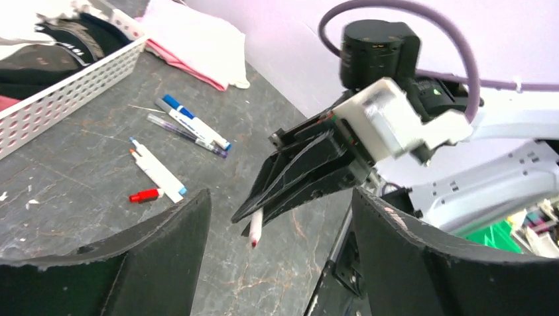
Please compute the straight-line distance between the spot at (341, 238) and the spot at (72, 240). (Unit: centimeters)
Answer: Approx. 41.7 centimeters.
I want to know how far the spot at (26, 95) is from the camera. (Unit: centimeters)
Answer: Approx. 28.1 centimeters.
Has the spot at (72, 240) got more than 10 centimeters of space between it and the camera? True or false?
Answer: True.
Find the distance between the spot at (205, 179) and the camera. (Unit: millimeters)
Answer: Approx. 450 millimeters.
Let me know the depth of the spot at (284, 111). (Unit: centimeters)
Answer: Approx. 72.3 centimeters.
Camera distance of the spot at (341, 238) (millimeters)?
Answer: Approx. 542 millimeters.
